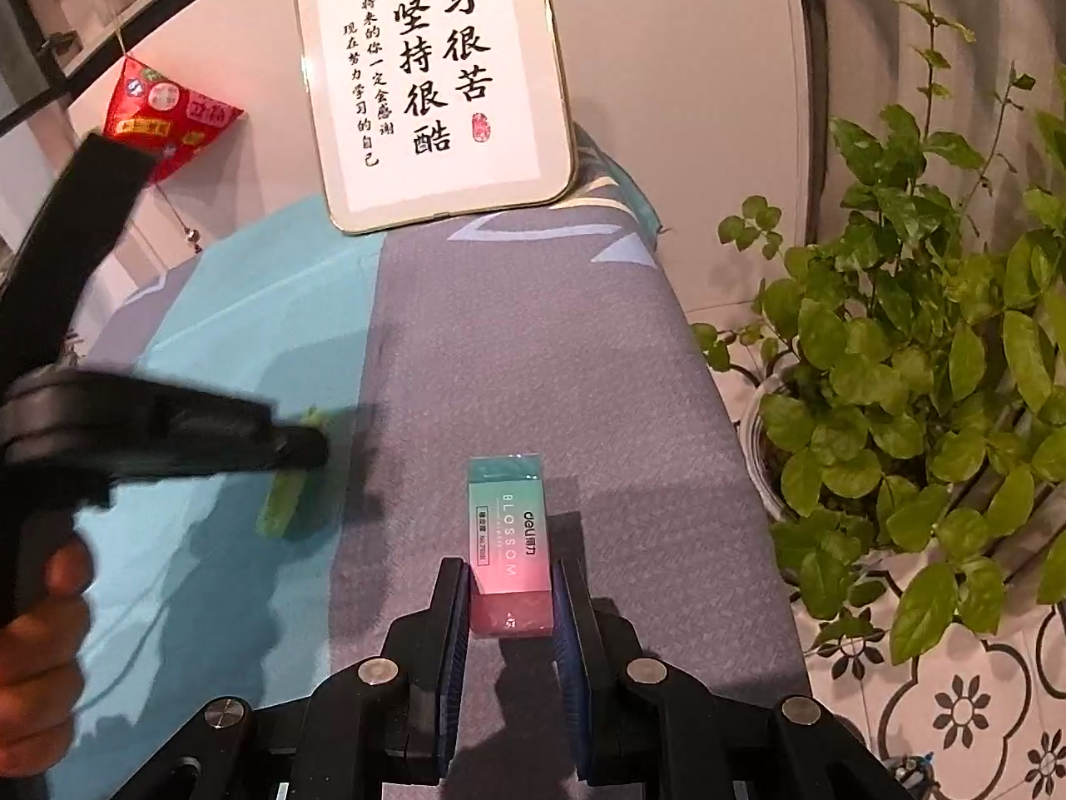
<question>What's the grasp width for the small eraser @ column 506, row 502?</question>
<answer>2.0 cm.</answer>
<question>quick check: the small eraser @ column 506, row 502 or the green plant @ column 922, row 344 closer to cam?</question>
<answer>The small eraser.</answer>
